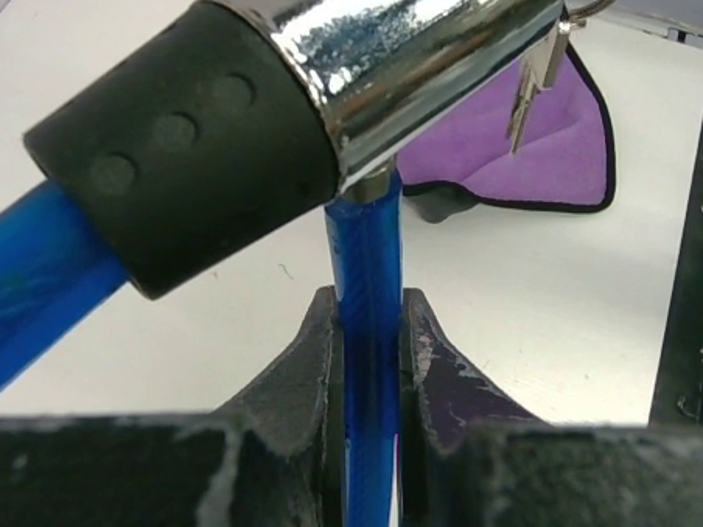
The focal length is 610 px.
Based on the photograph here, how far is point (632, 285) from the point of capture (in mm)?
495

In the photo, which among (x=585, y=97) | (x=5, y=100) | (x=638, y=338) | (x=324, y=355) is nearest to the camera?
(x=324, y=355)

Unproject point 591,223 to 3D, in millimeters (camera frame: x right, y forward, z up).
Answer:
(209, 516, 35)

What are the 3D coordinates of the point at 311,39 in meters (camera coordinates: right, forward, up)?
(-0.005, 0.072, 0.027)

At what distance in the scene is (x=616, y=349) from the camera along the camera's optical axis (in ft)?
1.566

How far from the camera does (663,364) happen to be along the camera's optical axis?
48.3 cm

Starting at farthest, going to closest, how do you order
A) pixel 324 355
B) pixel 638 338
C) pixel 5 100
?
pixel 5 100 → pixel 638 338 → pixel 324 355

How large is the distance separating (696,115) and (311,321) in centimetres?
56.9

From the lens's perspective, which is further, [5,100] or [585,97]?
[5,100]

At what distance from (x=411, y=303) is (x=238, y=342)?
14.97 inches

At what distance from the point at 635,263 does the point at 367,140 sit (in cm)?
48.7

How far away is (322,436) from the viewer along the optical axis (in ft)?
0.234

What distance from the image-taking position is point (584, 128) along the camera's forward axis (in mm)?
523

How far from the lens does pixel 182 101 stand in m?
0.068

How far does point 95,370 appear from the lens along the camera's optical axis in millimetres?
488

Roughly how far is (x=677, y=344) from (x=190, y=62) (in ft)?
1.689

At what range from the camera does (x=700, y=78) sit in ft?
1.855

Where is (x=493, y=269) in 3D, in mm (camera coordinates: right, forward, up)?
(119, 504, -5)

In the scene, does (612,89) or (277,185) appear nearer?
(277,185)

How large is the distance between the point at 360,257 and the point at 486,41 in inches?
1.57

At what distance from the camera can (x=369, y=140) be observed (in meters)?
0.078

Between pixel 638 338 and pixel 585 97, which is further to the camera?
pixel 585 97

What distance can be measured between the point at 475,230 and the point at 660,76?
0.840ft
